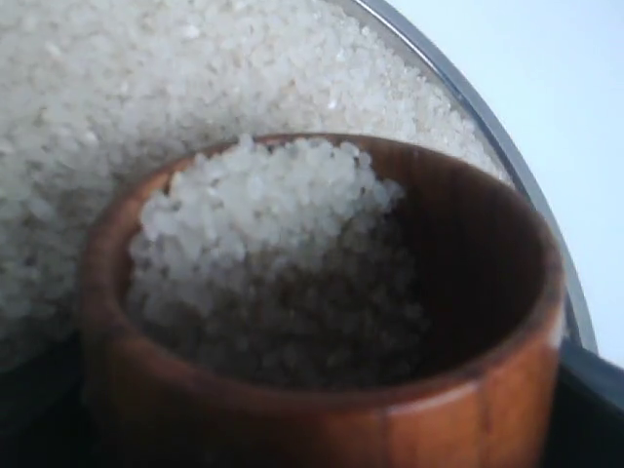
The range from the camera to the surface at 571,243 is 19.9 centimetres.
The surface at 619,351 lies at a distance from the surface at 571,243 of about 4.7 centimetres.
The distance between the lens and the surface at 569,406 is 7.5 centimetres.
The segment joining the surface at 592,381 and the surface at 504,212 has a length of 3.2 centimetres.
